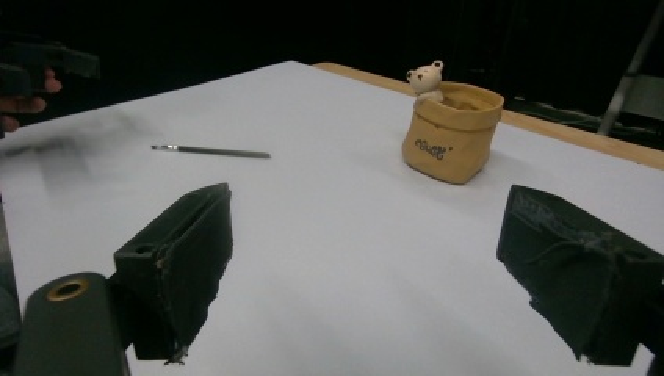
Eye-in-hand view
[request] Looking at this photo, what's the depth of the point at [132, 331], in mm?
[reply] 69 mm
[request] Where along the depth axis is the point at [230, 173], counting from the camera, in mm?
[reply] 361 mm
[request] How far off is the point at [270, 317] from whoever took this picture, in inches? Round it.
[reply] 9 in
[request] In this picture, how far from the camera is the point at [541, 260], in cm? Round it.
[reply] 8 cm
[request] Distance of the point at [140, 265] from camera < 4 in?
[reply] Yes
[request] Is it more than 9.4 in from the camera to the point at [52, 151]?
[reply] Yes
